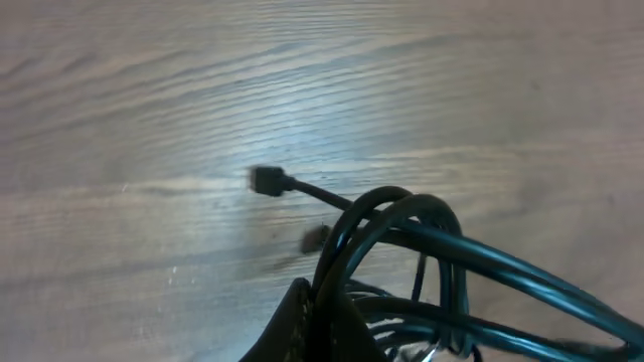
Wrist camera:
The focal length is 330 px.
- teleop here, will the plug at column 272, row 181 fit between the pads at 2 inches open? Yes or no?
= yes
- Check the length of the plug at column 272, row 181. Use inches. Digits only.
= 1.6
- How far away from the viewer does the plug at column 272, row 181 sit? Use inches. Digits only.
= 12.4
